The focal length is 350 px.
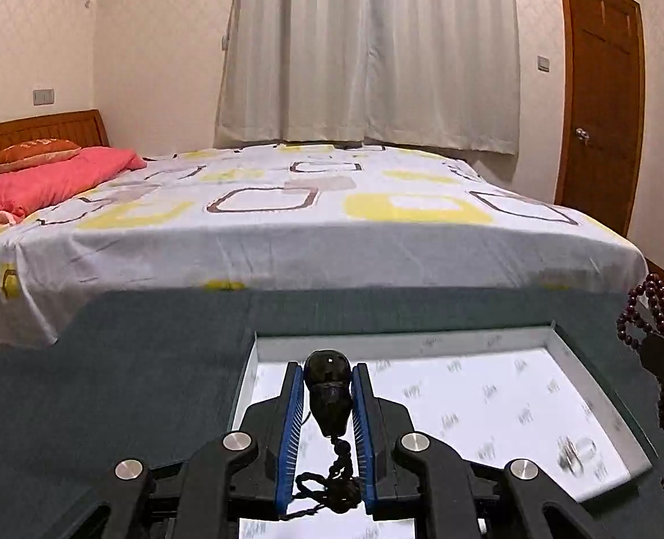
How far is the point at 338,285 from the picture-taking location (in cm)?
53.5

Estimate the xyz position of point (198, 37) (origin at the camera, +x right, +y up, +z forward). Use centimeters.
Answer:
(-74.5, 132.4, 158.7)

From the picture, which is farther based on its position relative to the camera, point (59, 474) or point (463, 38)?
point (463, 38)

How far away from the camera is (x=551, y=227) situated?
552 mm

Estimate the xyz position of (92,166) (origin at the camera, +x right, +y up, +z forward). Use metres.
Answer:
(-0.939, 0.421, 1.126)

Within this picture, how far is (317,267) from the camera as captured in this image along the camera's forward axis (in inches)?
21.07

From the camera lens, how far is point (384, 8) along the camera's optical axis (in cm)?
146.6

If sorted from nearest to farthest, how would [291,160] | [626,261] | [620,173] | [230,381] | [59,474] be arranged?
[59,474] < [230,381] < [626,261] < [291,160] < [620,173]

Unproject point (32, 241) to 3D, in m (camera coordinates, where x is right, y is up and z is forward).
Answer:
(-0.634, 0.071, 0.551)

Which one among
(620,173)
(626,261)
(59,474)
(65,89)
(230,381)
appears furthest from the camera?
(620,173)

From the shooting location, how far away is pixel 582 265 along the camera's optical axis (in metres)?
0.53

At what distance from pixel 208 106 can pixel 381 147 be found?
987 millimetres

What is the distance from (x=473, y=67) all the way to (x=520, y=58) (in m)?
0.37

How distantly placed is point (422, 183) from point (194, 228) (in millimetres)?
565

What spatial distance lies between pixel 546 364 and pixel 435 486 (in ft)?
1.11

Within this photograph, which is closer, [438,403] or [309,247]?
[438,403]

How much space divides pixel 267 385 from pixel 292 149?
4.857ft

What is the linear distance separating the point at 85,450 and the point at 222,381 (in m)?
0.15

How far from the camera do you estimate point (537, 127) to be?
1.75 metres

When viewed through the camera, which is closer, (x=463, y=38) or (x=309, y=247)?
(x=309, y=247)

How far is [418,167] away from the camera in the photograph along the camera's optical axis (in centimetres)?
116.6

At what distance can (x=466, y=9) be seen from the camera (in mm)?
1440

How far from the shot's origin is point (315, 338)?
1.087ft
